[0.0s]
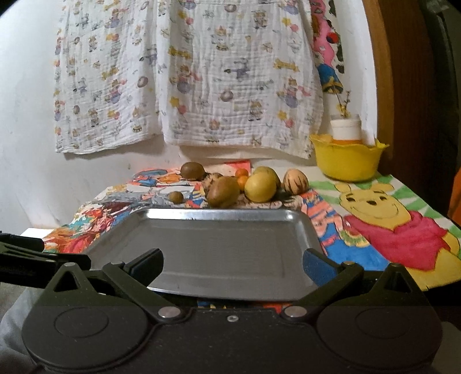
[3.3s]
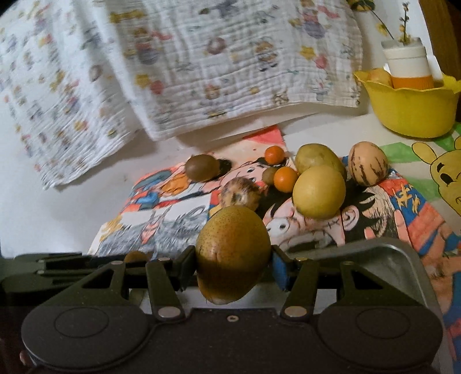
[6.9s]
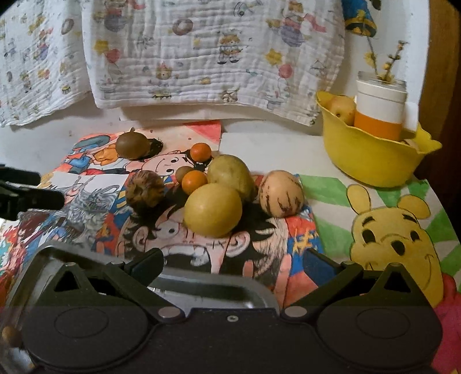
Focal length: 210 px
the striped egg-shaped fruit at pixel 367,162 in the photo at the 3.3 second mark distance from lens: 0.207 metres
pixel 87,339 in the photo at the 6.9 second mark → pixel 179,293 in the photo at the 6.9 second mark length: 0.156 metres
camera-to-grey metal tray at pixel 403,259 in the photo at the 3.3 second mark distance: 0.133 metres
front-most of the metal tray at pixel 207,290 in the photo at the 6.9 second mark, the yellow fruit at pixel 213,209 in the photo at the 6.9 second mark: The metal tray
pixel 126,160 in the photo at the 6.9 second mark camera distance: 0.366 metres
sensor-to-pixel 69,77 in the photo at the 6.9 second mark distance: 0.301 metres
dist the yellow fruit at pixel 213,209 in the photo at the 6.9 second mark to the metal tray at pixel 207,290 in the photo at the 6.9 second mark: 0.077 metres
